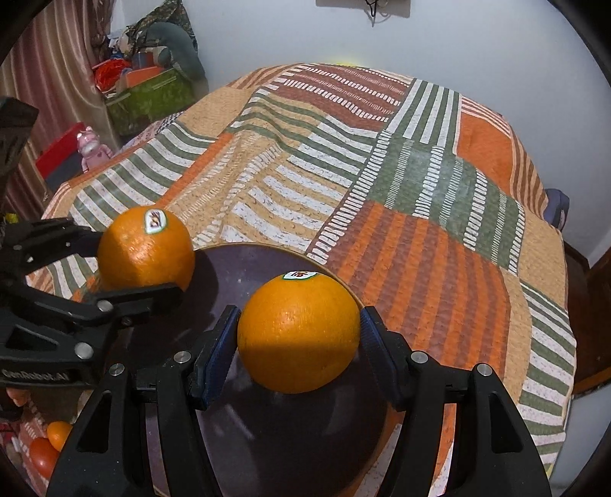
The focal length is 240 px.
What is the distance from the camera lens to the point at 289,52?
33.26 inches

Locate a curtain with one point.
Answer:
[49,75]

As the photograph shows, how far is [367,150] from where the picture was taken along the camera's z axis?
265mm

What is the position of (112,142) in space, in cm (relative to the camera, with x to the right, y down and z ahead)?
(-125.3, -74.2, 107.6)

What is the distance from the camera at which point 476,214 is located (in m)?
0.20

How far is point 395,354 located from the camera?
0.08 metres

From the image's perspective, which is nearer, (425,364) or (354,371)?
(425,364)

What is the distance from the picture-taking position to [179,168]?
0.26 m

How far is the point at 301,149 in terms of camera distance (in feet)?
0.84

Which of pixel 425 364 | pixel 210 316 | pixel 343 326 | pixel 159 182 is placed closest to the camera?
pixel 425 364

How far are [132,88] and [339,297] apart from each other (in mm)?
1412

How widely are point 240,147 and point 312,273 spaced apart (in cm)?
19.8

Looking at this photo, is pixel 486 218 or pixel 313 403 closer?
pixel 313 403

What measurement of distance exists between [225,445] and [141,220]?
0.14 meters

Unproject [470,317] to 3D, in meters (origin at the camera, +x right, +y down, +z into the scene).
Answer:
(0.131, 0.049, 0.141)

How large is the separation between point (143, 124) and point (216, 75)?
1.999 ft

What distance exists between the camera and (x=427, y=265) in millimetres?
176

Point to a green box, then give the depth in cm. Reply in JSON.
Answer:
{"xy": [152, 95], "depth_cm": 89.7}

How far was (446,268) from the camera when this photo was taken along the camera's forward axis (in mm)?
171
